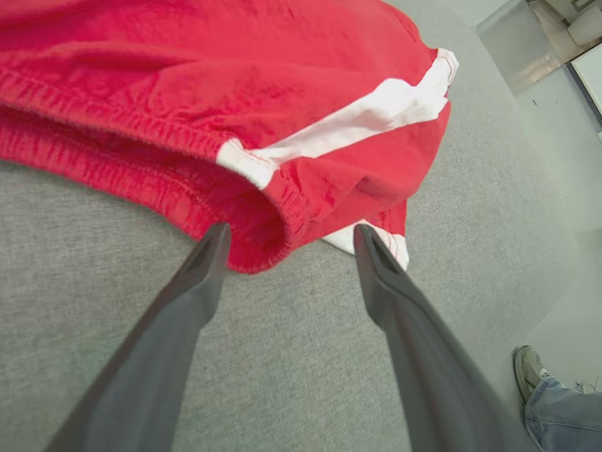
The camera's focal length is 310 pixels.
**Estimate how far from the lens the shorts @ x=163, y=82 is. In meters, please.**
Roughly 0.122 meters.

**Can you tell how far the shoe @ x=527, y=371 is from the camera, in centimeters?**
105.2 centimeters, roughly.

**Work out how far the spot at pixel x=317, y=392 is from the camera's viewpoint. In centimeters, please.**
About 16.6 centimeters from the camera.

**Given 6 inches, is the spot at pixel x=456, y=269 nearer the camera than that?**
no

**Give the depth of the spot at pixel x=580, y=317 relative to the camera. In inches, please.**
Roughly 56.6 inches from the viewpoint.

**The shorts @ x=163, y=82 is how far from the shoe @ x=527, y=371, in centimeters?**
About 134.7 centimeters apart.

